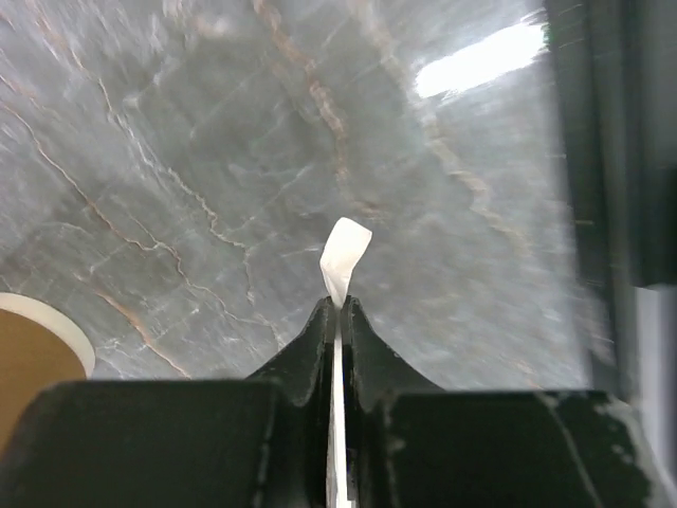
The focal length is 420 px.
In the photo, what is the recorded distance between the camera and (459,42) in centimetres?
12.2

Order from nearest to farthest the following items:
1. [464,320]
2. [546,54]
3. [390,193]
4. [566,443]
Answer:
[566,443] < [546,54] < [390,193] < [464,320]

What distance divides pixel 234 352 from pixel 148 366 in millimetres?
46

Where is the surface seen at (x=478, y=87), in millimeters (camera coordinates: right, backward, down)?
(42, -129, -53)

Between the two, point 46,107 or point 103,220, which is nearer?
point 46,107

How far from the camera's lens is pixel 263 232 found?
0.523 ft

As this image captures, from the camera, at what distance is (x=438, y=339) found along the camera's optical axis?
0.607 ft

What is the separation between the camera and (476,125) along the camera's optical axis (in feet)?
0.443

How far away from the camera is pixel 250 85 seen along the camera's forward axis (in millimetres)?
131

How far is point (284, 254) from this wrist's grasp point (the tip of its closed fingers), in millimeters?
33

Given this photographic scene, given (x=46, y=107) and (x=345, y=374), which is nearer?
(x=345, y=374)

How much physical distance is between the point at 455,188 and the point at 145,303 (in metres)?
0.138

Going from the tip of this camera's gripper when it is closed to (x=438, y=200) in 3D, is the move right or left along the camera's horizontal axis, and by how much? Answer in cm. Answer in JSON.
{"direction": "right", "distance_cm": 3.5}

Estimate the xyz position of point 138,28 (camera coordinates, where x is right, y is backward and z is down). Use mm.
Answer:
(-62, -124, -69)

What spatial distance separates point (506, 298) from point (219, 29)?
0.471ft

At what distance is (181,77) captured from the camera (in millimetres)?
131

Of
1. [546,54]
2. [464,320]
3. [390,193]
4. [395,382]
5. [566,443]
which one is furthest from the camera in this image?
[464,320]

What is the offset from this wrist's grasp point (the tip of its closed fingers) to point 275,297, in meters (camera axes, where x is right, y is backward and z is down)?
(-0.028, -0.027, -0.001)

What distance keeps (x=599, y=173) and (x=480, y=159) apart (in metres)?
0.041

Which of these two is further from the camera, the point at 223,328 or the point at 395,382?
the point at 223,328

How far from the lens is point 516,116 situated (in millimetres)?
133

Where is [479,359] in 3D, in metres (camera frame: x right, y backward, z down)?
(0.062, -0.191, 0.048)

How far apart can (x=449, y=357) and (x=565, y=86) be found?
0.392 ft

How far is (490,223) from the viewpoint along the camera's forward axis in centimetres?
15.4

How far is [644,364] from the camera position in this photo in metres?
0.188

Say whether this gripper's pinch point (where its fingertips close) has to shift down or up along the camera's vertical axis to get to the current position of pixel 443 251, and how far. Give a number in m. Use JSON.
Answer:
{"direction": "up", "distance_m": 0.020}
